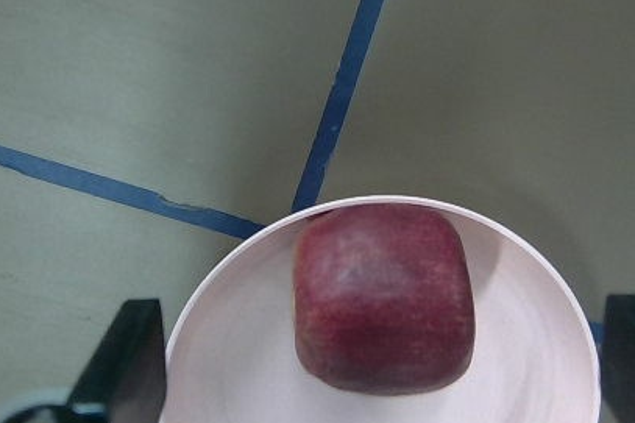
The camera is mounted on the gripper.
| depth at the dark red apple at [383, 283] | 264 millimetres |
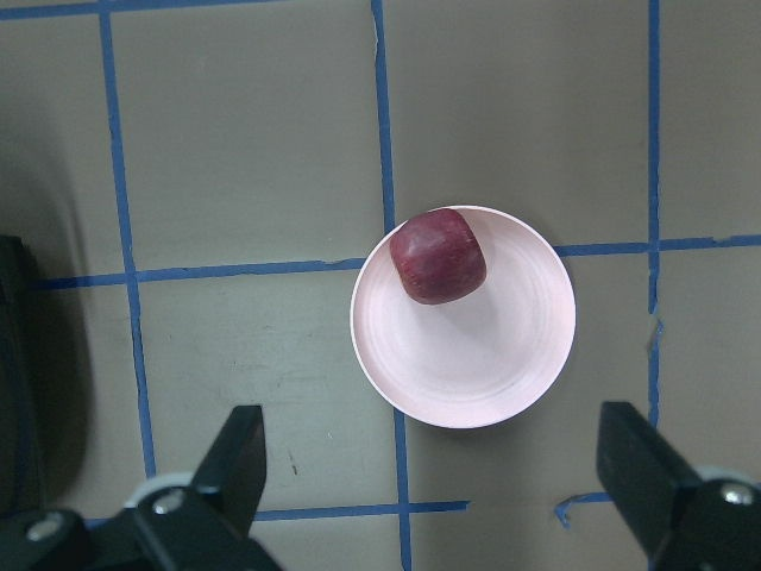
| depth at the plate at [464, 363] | 514 millimetres |
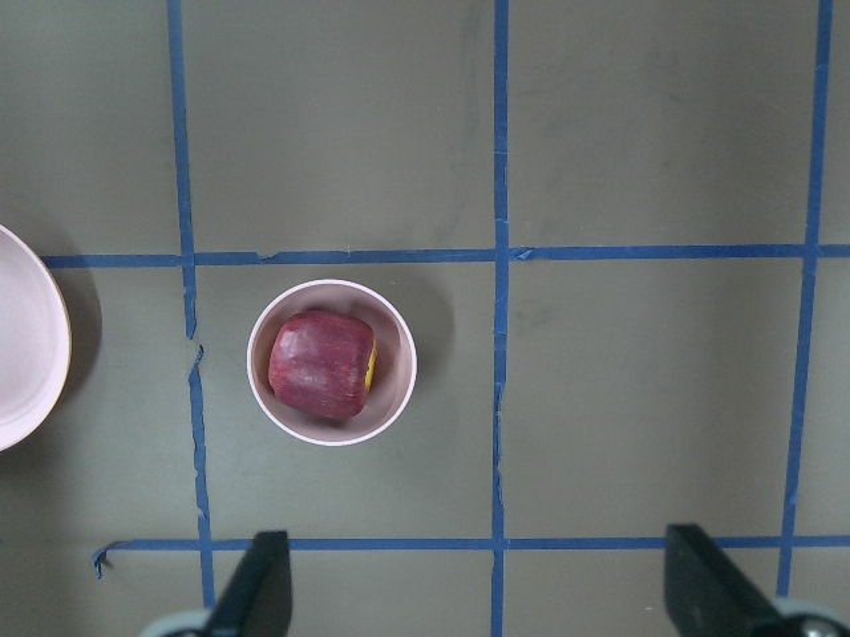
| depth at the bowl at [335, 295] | 459 millimetres |
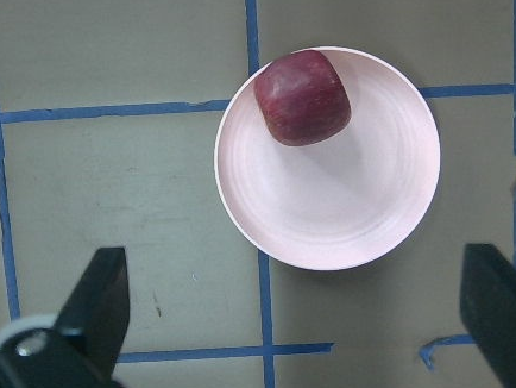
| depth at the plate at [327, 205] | 512 millimetres |
